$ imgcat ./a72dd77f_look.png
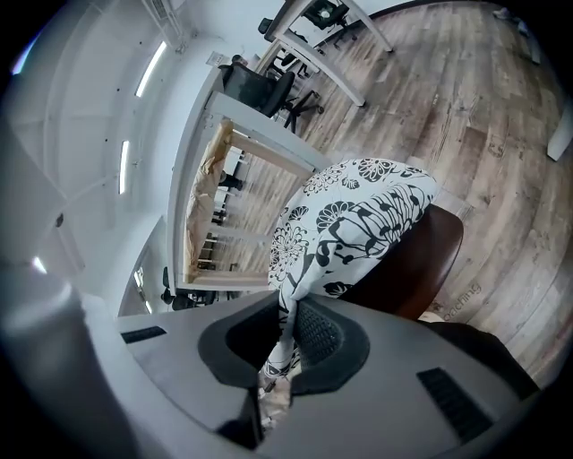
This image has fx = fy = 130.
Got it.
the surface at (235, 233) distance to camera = 111 centimetres
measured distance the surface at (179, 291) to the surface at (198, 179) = 228 centimetres
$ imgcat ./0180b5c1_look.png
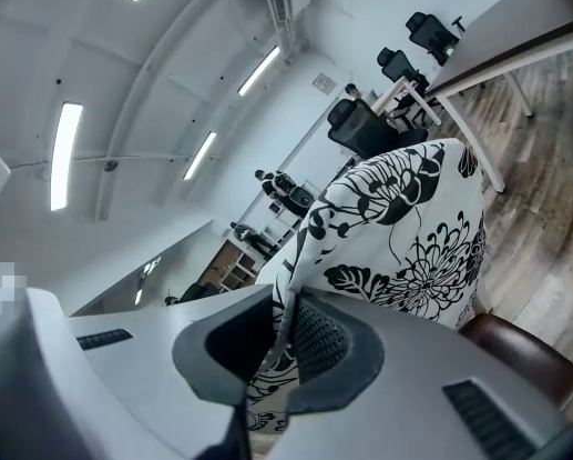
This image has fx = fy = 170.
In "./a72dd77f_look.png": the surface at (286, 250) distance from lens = 37 centimetres
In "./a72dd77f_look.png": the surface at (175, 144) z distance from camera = 294 centimetres
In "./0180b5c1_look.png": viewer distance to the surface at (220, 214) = 514 centimetres
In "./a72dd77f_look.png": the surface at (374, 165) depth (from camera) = 20 centimetres
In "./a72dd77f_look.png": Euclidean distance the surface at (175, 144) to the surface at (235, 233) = 418 centimetres
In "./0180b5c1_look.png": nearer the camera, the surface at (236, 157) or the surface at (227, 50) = the surface at (227, 50)
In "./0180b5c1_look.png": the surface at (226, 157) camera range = 440 centimetres
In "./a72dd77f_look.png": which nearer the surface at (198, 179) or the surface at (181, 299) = the surface at (198, 179)
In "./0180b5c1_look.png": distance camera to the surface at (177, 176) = 353 centimetres
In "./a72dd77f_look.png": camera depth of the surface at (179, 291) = 163 centimetres
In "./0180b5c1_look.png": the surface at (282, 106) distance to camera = 371 centimetres
